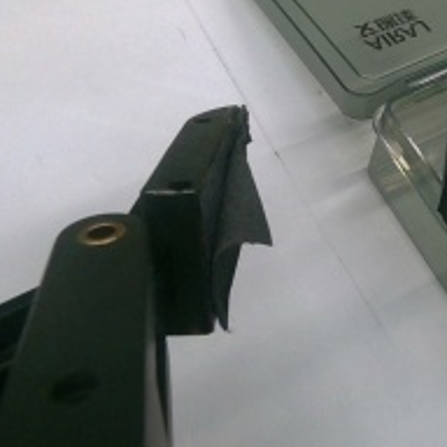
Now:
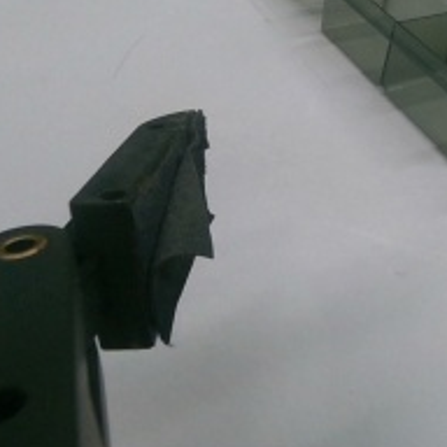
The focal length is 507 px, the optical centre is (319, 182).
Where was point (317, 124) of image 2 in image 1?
[368, 432]
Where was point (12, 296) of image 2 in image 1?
on the gripper
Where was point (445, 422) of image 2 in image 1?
out of view
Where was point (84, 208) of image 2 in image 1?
on the gripper
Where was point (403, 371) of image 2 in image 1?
out of view
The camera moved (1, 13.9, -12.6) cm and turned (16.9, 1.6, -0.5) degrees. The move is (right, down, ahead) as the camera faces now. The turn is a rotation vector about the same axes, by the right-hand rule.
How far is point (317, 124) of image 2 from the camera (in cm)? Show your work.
In image 1: (368, 432)
Lens distortion: small
Corrected for the turn = (368, 432) rotated by (-16.9, -1.6, 0.5) degrees = (360, 657)
Shift in y = 657 - 124 = 533 px
Pixels from centre = 657 - 182 = 475 px
Depth = (focal length * move down - pixels from centre * move ahead) / shift = (507 * 13.9 - 475 * (-12.6)) / 533 = (7047.3 - (-5985)) / 533 = 13032.3 / 533 = 24.5 cm
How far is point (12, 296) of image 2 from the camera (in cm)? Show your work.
In image 1: it moves with the camera, so can't triangulate
Estimated depth ≈ 6.2 cm
